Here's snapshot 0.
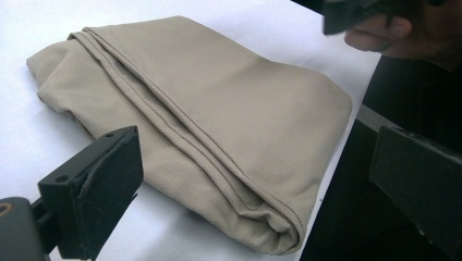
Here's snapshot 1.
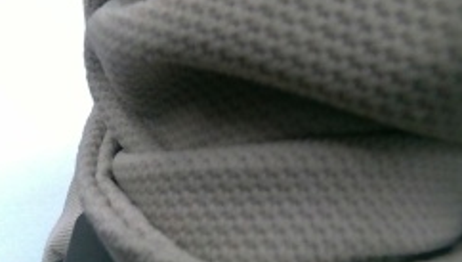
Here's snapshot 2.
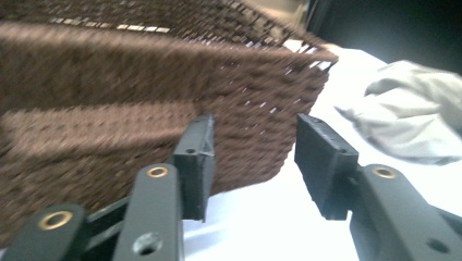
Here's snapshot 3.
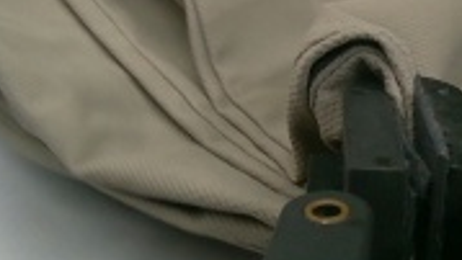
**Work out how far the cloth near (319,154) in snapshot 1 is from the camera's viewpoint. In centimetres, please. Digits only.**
5.5

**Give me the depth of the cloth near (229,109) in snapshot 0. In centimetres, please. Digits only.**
18.8

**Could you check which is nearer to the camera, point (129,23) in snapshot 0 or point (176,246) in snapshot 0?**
point (176,246) in snapshot 0

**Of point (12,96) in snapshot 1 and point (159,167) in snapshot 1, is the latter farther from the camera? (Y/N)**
N

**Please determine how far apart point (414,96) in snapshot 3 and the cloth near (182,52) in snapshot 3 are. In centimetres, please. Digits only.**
10.2

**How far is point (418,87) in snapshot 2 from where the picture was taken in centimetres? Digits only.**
30.1

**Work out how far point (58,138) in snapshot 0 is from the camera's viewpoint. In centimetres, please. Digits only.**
15.4

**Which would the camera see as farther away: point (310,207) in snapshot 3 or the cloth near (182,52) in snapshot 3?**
cloth near (182,52) in snapshot 3

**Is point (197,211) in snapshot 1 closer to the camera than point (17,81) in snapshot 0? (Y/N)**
Y

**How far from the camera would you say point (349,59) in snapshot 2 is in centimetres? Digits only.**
63.1

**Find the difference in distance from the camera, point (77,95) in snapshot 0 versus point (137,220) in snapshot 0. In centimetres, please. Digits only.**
2.9

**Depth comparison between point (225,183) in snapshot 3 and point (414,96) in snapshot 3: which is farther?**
point (225,183) in snapshot 3

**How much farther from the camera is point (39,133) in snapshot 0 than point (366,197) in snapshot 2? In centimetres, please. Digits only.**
8.9

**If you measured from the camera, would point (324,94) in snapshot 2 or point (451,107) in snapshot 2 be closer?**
point (451,107) in snapshot 2

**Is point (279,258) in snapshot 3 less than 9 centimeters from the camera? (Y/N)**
Y

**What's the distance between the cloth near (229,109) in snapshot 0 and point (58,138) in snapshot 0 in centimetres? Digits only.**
11.9

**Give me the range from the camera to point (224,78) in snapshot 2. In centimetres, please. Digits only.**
12.5

